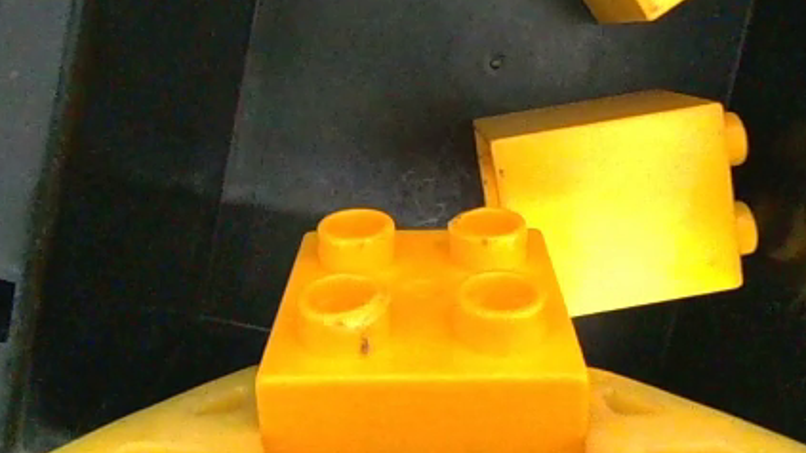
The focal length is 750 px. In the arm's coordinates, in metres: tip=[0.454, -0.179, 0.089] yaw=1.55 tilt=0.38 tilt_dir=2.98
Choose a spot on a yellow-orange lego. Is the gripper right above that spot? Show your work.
Yellow-orange lego: at (420, 404)
Spot straight below the gripper: (426, 412)
Error right in the picture ≈ -0.002 m
Error up in the picture ≈ 0.012 m
Picture right, in the arm's axes = (cos(yaw), sin(yaw)) = (cos(1.55), sin(1.55)) = (0.021, 1.000)
Picture up, in the arm's axes = (-sin(yaw), cos(yaw)) = (-1.000, 0.021)
Move = error right * picture right + error up * picture up = -0.002 * (0.021, 1.000) + 0.012 * (-1.000, 0.021) = (-0.012, -0.002) m
Target = tip + move = (0.454, -0.179) + (-0.012, -0.002) = (0.442, -0.181) m
Length of the move = sqrt((-0.012)^2 + (-0.002)^2) = 0.012 m
Lined up (within 0.02 m)? 0.012 < 0.02, so yes
